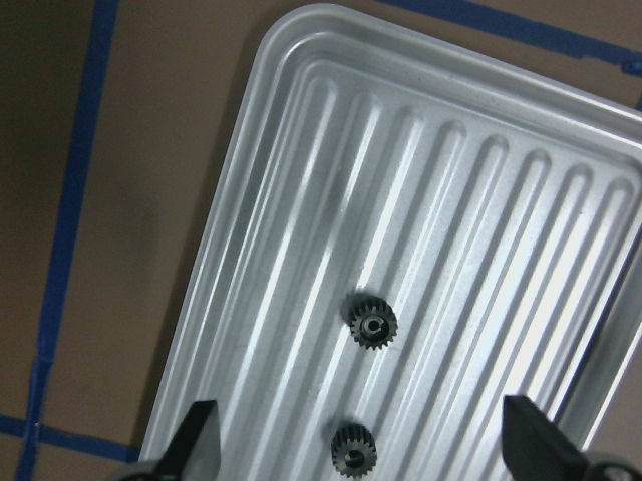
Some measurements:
### camera to the small black bearing gear at (x=353, y=446) distance pls
Answer in inches. Number only.
8.6

### Before grasping, in my camera's picture, do I need to go up or down to point straight at the small black bearing gear at (x=353, y=446)?
down

